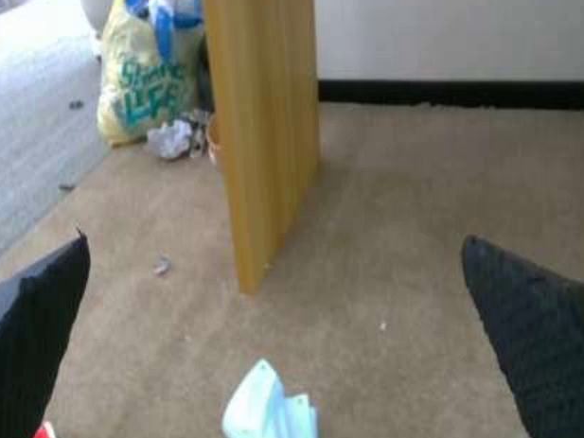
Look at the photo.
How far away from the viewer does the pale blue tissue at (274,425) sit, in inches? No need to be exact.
about 21 in
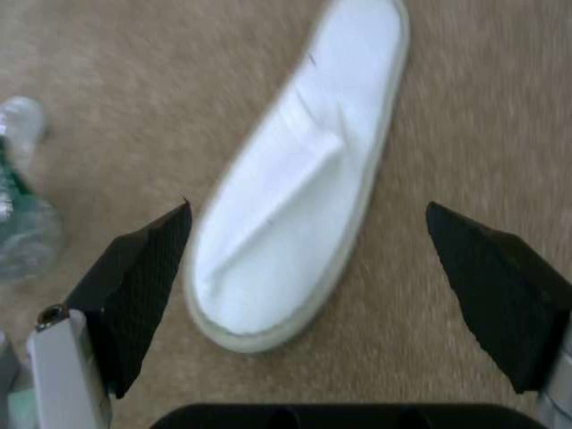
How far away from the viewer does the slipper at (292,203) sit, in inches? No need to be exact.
about 8 in
